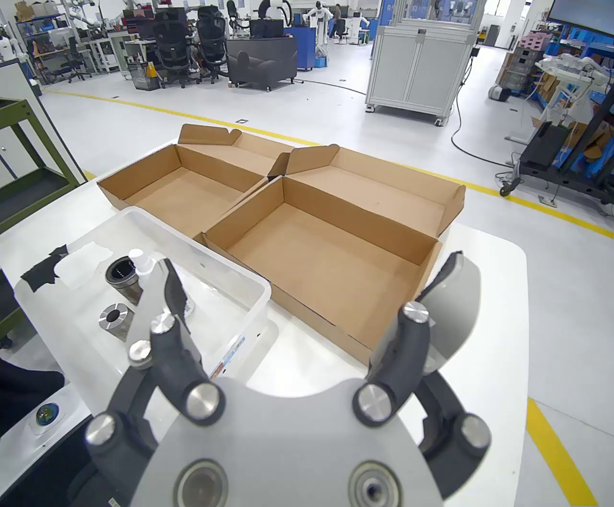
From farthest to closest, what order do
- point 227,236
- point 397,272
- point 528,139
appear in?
point 528,139, point 227,236, point 397,272

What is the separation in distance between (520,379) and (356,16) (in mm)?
6978

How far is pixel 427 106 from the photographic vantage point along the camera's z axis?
2.17 meters

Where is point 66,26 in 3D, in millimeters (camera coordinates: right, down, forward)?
(-4504, -4385, 3910)

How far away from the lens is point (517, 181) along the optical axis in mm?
1482

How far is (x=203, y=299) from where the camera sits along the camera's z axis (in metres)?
0.37

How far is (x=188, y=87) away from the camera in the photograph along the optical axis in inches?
142.20

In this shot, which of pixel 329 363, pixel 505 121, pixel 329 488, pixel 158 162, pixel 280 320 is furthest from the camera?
pixel 505 121

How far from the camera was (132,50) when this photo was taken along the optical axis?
3.69 meters

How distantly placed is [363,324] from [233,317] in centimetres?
19.7

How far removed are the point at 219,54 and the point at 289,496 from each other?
5.08 m

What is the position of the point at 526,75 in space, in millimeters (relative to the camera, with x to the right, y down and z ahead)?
(3577, -2641, 3040)

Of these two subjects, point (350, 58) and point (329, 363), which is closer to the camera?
point (329, 363)

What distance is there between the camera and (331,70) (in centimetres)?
396.3

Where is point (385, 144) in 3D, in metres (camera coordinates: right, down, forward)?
(0.812, -0.921, 2.011)

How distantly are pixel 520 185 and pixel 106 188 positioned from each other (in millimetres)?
2456

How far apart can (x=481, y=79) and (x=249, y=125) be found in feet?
14.60

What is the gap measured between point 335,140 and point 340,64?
11.038ft

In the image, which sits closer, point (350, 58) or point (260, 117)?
point (260, 117)

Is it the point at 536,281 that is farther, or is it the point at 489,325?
the point at 536,281

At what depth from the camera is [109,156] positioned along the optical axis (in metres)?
2.06

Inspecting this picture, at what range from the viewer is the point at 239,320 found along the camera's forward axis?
13.73 inches

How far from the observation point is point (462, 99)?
3000 millimetres
